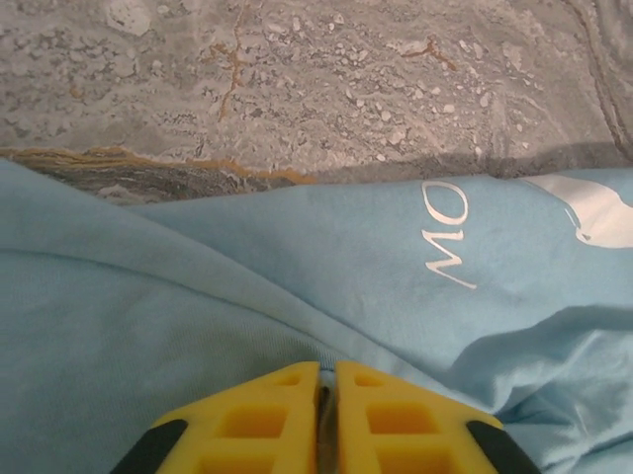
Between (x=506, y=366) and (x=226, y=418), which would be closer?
(x=226, y=418)

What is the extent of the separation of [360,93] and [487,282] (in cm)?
7.4

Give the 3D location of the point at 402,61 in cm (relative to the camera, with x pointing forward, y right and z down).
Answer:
(12.4, 2.6, -5.7)

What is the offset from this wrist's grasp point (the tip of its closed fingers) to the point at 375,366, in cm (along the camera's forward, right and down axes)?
(1.1, 1.3, 0.0)

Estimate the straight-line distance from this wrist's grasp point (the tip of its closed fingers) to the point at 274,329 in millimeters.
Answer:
18

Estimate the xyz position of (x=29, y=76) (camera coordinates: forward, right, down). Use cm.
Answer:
(9.2, -7.0, -3.9)

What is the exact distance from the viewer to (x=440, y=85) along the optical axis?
0.130 m

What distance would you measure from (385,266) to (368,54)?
0.066 metres

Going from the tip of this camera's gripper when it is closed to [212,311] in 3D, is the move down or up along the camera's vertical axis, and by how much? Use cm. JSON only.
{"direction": "up", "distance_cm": 1.7}

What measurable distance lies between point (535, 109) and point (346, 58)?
3.03 inches

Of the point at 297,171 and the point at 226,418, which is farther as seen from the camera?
the point at 297,171

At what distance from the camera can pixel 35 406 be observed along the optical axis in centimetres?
8.3

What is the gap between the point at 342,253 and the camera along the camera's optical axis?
0.110m

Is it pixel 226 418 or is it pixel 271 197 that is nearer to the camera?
pixel 226 418

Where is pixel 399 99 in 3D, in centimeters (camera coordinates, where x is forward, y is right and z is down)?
(12.5, 2.5, -4.5)

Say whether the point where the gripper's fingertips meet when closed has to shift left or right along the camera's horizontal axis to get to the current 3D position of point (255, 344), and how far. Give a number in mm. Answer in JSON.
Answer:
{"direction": "left", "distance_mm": 17}

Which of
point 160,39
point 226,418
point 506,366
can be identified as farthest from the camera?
point 506,366

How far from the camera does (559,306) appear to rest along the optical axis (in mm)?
142

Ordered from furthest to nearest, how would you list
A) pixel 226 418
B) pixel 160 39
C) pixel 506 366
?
pixel 506 366 > pixel 160 39 > pixel 226 418

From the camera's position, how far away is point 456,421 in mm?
64

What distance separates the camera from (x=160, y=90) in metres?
0.102

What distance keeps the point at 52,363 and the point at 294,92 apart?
3.61 inches

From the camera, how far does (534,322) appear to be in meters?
0.137

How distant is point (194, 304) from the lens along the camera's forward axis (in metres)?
0.092

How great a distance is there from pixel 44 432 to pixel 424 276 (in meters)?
0.103

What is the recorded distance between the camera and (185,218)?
0.098 m
